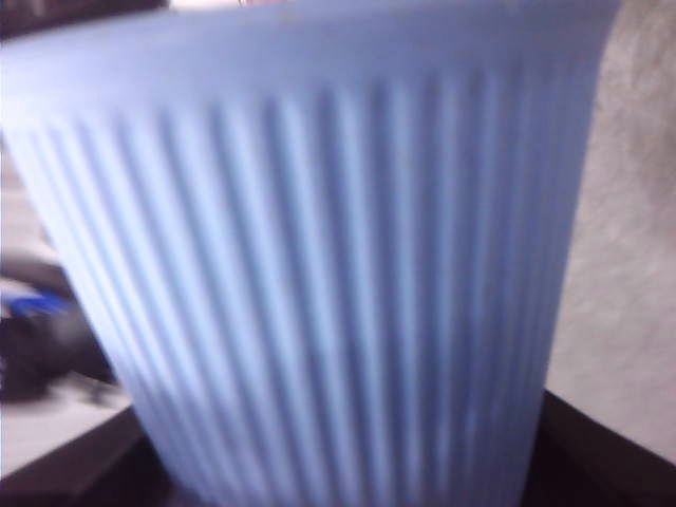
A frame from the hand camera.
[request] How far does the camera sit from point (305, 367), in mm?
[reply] 60 millimetres
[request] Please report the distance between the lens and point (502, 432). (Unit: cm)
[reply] 7.4 centimetres
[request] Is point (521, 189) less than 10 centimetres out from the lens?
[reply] yep
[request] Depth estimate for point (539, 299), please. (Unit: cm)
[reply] 6.8 centimetres
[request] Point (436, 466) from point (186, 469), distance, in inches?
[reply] 1.5 inches
